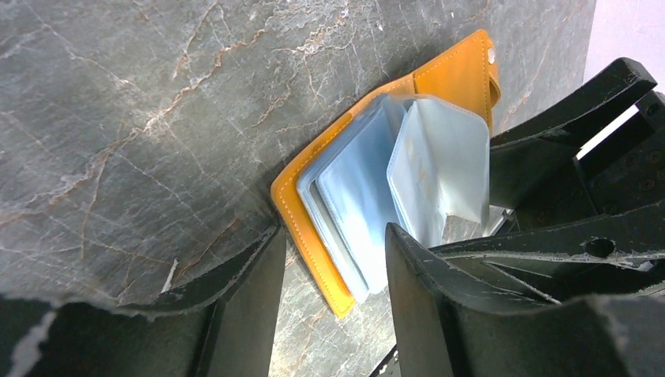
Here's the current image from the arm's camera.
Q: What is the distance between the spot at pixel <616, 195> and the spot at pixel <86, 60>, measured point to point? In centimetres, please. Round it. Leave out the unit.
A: 21
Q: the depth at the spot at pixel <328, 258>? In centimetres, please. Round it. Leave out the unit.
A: 17
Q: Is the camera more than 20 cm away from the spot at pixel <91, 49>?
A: no
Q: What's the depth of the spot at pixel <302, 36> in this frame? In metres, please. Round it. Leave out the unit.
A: 0.14
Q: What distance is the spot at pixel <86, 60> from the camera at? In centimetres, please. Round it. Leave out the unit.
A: 9
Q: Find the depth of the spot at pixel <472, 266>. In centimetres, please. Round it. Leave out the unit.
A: 16
